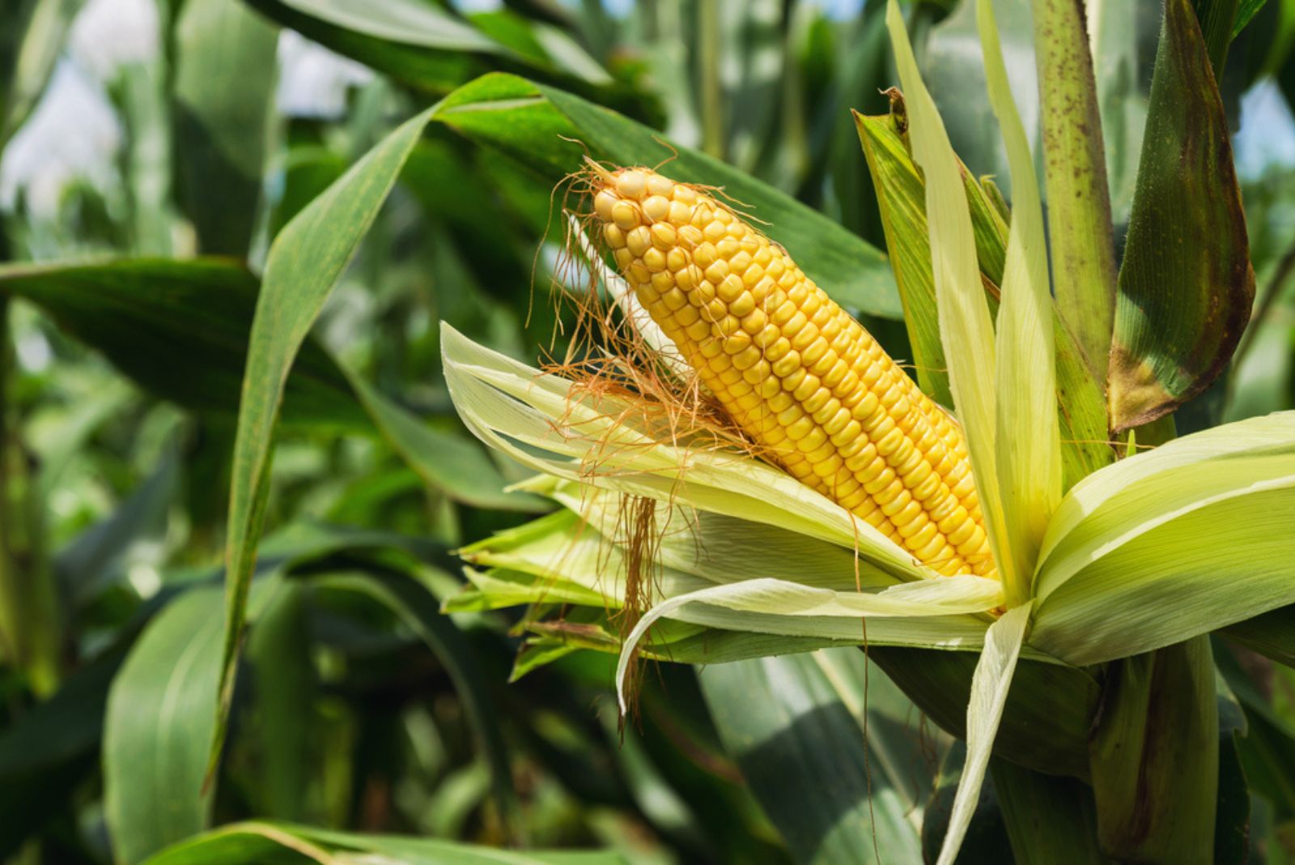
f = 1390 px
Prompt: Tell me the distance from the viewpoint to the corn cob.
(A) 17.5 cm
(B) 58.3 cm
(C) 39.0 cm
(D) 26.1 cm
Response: (C)

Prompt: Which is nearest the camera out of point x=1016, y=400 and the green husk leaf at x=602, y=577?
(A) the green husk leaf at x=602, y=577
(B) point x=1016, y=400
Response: (B)

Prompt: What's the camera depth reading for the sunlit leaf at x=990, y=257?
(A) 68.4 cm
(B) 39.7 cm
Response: (B)

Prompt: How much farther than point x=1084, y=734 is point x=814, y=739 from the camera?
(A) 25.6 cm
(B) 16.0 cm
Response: (B)

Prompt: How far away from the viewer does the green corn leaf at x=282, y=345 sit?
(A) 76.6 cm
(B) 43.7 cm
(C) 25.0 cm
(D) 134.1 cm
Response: (B)

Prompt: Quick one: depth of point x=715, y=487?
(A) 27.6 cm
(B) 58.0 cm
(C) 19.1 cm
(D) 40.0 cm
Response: (D)

